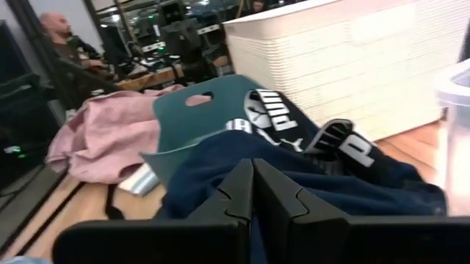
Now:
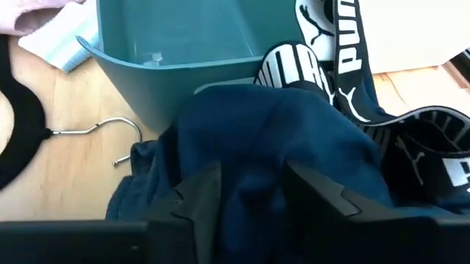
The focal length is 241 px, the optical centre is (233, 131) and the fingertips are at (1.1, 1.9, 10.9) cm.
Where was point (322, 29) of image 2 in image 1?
[262, 112]
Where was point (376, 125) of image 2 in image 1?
[308, 150]
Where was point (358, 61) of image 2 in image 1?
[293, 122]
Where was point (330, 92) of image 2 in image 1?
[273, 141]
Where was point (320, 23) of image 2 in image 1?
[260, 110]
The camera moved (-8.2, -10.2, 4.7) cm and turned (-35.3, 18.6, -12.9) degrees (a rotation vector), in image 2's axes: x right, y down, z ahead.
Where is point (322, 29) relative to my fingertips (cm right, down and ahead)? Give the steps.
In image 1: (262, 112)
Lens distortion: small
Without the rotation = (262, 112) rotated by (35.3, -18.6, 12.9) degrees = (203, -71)
Disparity in x = 203 − 322 = -119 px
Pixels from centre = 203 − 233 = -30 px
Depth = (focal length × move right − pixels from centre × move ahead) ÷ disparity = (241 × (-8.2) − (-30) × 4.7) ÷ (-119) = (-1976.2 − (-141)) ÷ (-119) = -1835.2 ÷ (-119) = 15.4 cm
Right of the camera = (x − centre x) × depth ÷ focal length = (322 − 233) × 15.4 ÷ 241 = 5.7 cm
Down from the camera = (y − centre y) × depth ÷ focal length = (29 − 131) × 15.4 ÷ 241 = -6.5 cm
Offset = (right, down, depth) − fingertips = (5.7, -6.5, 15.4) − (1.1, 1.9, 10.9) = (4.6, -8.4, 4.5) cm
Is that point where the fingertips would close? no
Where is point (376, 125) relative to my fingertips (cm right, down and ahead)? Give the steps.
In image 1: (308, 150)
Lens distortion: small
Without the rotation = (308, 150) rotated by (35.3, -18.6, 12.9) degrees = (242, 0)
Disparity in x = 242 − 376 = -134 px
Pixels from centre = 242 − 233 = 9 px
Depth = (focal length × move right − pixels from centre × move ahead) ÷ disparity = (241 × (-8.2) − 9 × 4.7) ÷ (-134) = (-1976.2 − 42.3) ÷ (-134) = -2018.5 ÷ (-134) = 15.1 cm
Right of the camera = (x − centre x) × depth ÷ focal length = (376 − 233) × 15.1 ÷ 241 = 9.0 cm
Down from the camera = (y − centre y) × depth ÷ focal length = (125 − 131) × 15.1 ÷ 241 = -0.4 cm
Offset = (right, down, depth) − fingertips = (9.0, -0.4, 15.1) − (1.1, 1.9, 10.9) = (7.9, -2.3, 4.2) cm
Is that point where the fingertips would close? no
